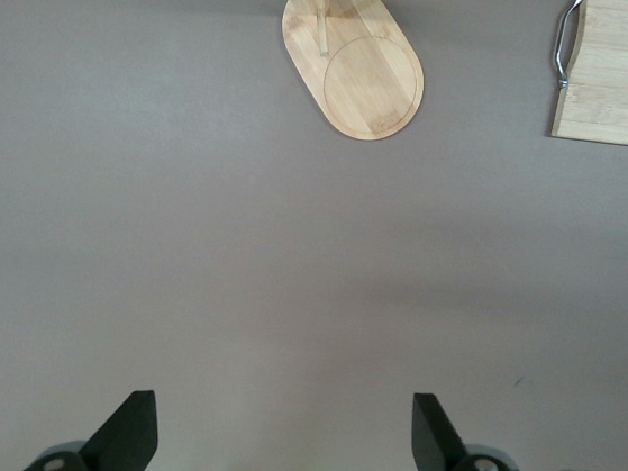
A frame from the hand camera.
**Question:** Would you say pixel 618,56 sits under 10 in away from the camera? (Y/N)
**Answer:** N

**Question:** Let me know the depth of pixel 545,402. Answer in inches.
**Answer:** 25.8

**Question:** What's the spatial distance between pixel 545,402 and pixel 618,56? Answer in inches.
**Answer:** 19.4

**Question:** what is distance between pixel 585,196 and pixel 139,48
Answer in inches.
**Answer:** 25.0

